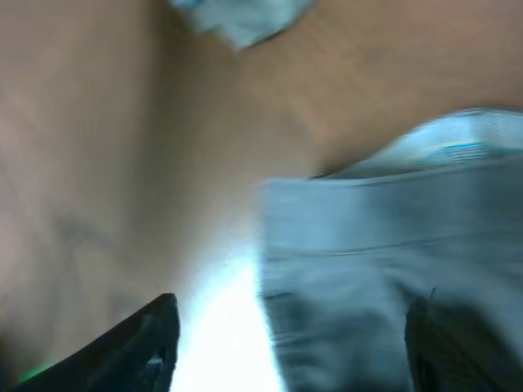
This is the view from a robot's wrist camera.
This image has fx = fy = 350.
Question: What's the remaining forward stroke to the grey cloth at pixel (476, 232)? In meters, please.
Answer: 0.084 meters

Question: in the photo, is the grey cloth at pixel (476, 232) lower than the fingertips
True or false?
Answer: False

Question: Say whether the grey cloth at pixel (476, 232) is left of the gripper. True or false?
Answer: False

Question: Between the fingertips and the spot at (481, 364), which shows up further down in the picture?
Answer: The spot at (481, 364)

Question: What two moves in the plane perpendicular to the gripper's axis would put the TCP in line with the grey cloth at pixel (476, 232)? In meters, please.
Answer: Right: 0.093 meters, down: 0.021 meters

